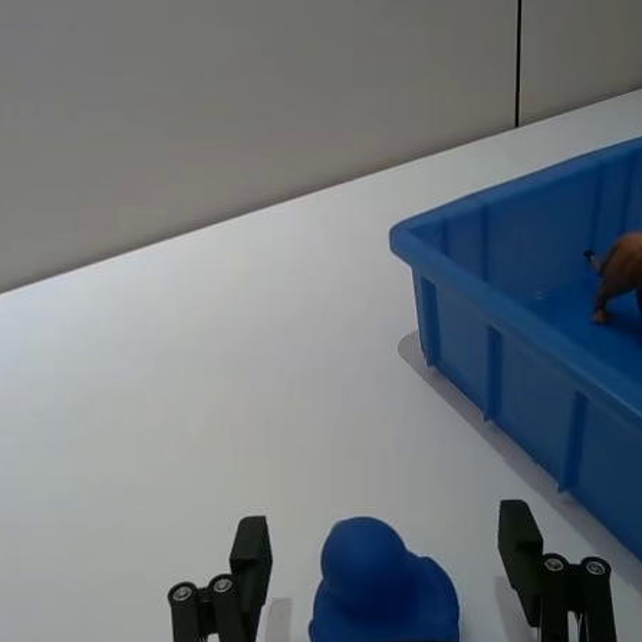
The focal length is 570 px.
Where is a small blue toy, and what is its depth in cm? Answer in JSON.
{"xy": [384, 595], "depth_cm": 15.3}
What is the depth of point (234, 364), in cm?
30.4
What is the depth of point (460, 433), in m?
0.246
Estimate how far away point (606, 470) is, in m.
0.186
